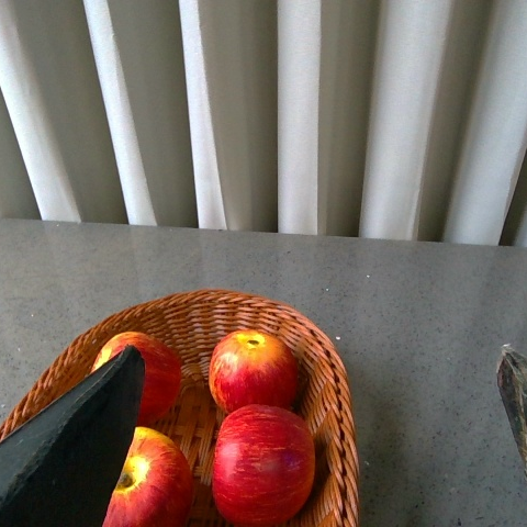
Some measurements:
Question: Is the apple seen at (264,450) beyond where the jaws end up after a 5 cm advance along their pointing direction?
Answer: Yes

Question: Looking through the wrist camera, do I go up or down to face the apple seen at (264,450) head-on?
Answer: Down

Question: What distance lies between the basket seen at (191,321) and the tips of the gripper? Roughly is fine.
Answer: 34 cm

